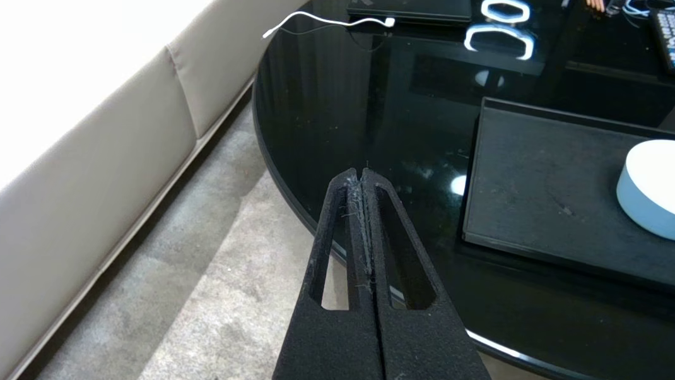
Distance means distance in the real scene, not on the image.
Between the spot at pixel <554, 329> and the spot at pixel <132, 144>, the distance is 74.7 centimetres.
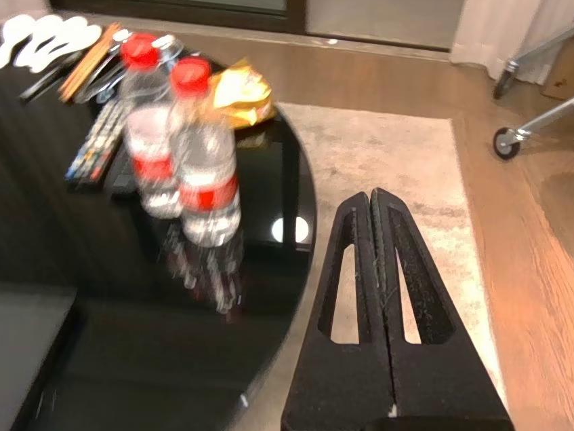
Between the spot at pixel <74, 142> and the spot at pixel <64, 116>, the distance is 7.3 centimetres.
